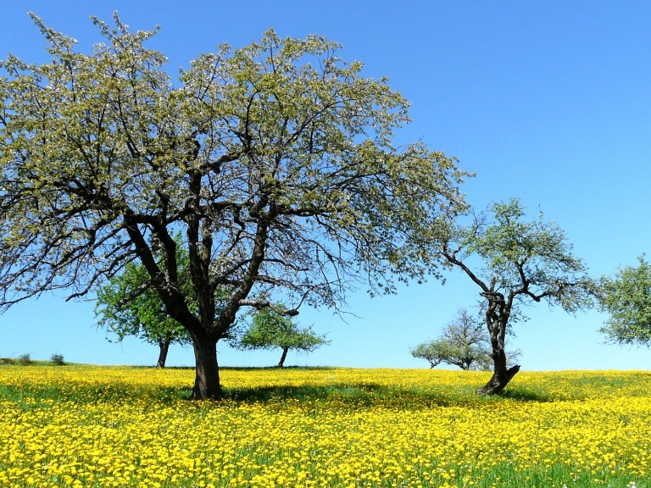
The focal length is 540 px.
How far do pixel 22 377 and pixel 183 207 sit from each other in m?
14.1

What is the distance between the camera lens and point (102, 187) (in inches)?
718

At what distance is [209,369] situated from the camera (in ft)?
69.5

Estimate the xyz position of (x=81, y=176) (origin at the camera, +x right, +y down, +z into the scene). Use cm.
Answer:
(-805, -224, 1853)

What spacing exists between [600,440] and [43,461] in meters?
12.3

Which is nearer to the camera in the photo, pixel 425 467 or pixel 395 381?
pixel 425 467

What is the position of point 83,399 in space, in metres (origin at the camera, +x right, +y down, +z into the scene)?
(-8.54, 5.51, 19.78)

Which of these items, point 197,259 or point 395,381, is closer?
point 197,259

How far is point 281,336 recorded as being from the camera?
6226cm

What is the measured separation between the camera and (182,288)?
20.9 meters

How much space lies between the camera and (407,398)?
74.9ft

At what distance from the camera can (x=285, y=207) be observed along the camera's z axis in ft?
63.4

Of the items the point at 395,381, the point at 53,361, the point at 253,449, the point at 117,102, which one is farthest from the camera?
the point at 53,361

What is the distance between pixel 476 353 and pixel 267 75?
66.3 meters

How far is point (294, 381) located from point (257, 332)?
31014mm

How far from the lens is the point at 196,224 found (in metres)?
20.5

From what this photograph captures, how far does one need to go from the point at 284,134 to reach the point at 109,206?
21.2 ft

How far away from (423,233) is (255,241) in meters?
6.38

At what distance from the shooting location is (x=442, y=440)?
42.2 ft

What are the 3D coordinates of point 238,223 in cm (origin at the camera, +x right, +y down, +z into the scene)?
(-320, -77, 2030)

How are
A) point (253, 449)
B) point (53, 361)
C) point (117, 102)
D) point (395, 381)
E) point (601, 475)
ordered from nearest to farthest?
point (601, 475) < point (253, 449) < point (117, 102) < point (395, 381) < point (53, 361)

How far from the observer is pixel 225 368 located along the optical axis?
169ft

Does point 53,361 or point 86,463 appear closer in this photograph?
point 86,463
